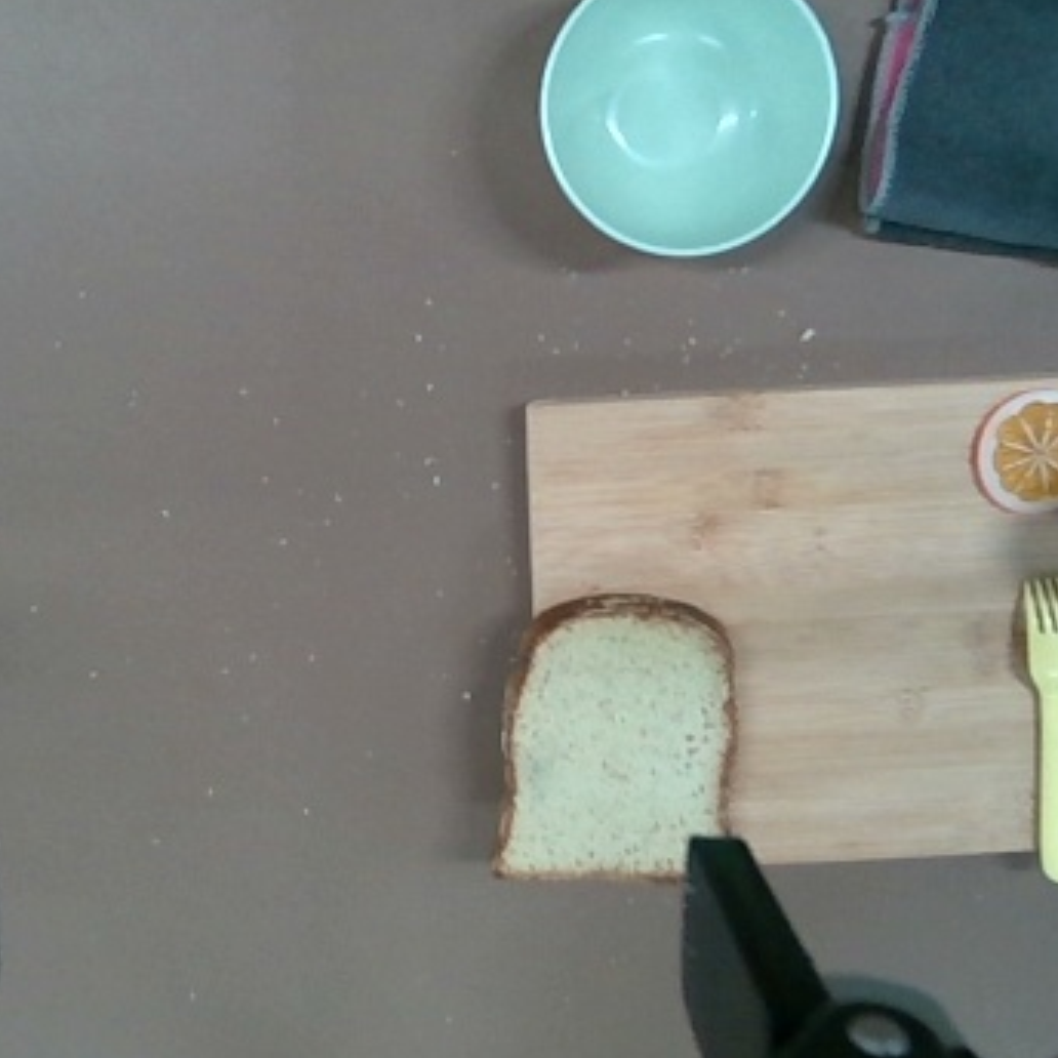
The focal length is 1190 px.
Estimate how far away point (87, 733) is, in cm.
59.8
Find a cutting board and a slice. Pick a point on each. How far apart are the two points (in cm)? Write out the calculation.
Cutting board: at (822, 518), depth: about 55.3 cm
Slice: at (622, 687), depth: about 55.3 cm
Gap in the image plane: about 12.2 cm
Depth gap = 55.3 - 55.3 = 0.0 cm
Distance = sqrt(gap in the image plane^2 + depth gap^2) = sqrt(12.2^2 + 0.0^2) = 12.2 cm
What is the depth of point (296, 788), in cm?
60.2
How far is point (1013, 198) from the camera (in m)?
0.513
